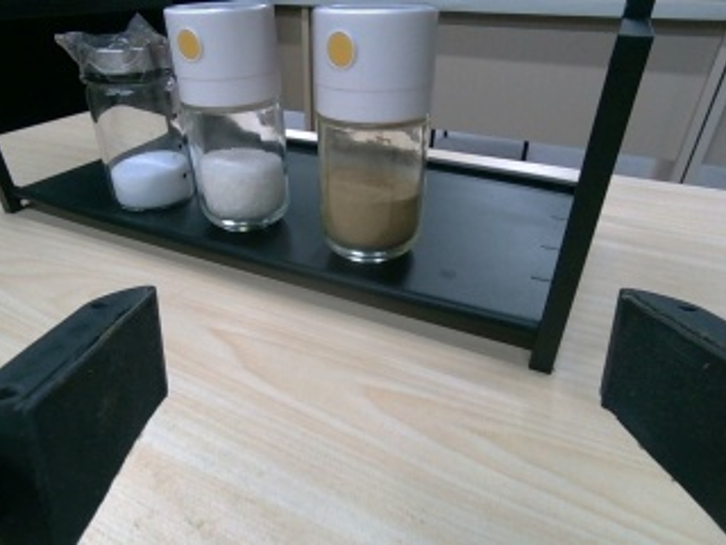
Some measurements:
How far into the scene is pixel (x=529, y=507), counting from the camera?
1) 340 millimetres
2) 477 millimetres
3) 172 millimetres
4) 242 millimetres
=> 3
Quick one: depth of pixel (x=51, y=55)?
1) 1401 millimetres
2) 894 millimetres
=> 2
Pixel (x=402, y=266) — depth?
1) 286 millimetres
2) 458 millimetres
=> 1
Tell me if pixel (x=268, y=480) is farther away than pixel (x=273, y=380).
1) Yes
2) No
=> 2
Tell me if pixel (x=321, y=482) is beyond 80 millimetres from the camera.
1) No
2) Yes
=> 2
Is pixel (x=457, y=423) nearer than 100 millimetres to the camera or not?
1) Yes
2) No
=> 2
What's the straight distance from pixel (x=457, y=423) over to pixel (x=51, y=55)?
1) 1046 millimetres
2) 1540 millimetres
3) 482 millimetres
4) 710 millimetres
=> 1
